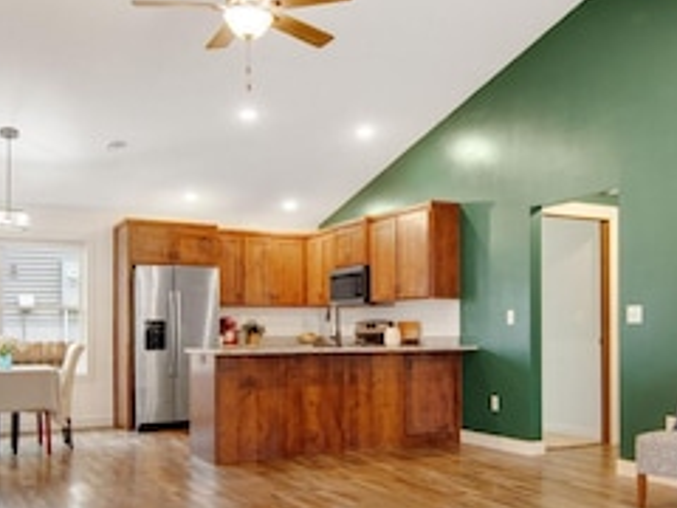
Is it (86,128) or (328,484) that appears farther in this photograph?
(86,128)

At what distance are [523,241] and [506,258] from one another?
258 mm

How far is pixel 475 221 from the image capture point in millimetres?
7041

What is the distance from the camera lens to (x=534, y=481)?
17.1ft

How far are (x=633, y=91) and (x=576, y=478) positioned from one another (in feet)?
9.11

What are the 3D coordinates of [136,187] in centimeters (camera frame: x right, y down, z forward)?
(-214, -68, 835)

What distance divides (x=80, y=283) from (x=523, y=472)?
216 inches

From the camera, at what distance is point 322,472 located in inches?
221

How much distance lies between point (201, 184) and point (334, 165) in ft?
4.80

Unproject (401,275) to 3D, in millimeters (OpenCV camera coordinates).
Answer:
(633, 226, 7454)

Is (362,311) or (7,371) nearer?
(7,371)

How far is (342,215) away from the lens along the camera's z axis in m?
9.25

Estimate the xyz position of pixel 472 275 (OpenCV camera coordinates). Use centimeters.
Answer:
(125, 21, 705)

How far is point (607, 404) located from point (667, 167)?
2.84 metres

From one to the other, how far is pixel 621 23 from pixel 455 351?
120 inches

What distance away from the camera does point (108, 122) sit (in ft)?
22.6

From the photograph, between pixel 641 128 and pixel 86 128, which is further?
pixel 86 128

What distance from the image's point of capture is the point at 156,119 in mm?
6940

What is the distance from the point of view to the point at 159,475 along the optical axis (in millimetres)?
5556

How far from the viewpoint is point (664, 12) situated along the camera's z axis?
5.29 metres

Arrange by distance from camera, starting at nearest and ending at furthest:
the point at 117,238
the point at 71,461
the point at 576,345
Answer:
1. the point at 71,461
2. the point at 576,345
3. the point at 117,238

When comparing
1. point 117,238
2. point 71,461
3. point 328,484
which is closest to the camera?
point 328,484

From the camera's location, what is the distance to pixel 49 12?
5242 mm
